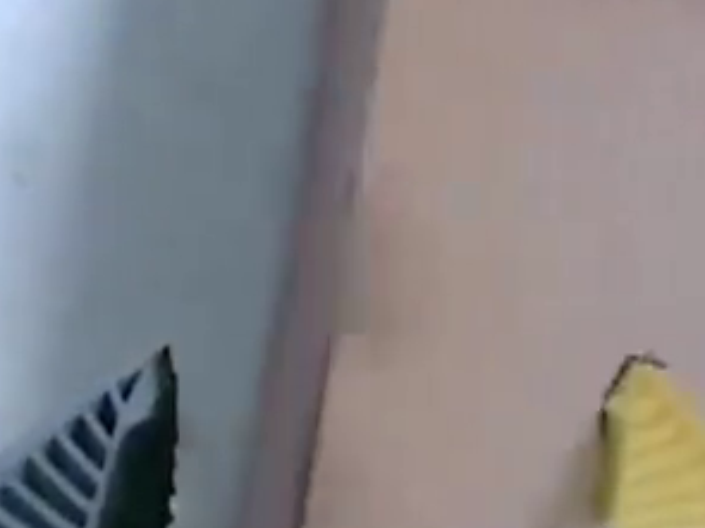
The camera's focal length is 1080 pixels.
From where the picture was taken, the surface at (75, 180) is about 15.1 cm away.
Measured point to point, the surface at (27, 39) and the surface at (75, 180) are 2.1 cm apart.
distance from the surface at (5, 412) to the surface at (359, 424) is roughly 5.0 cm
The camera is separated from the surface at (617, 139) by 16.6 cm.
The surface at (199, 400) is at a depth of 15.4 cm.
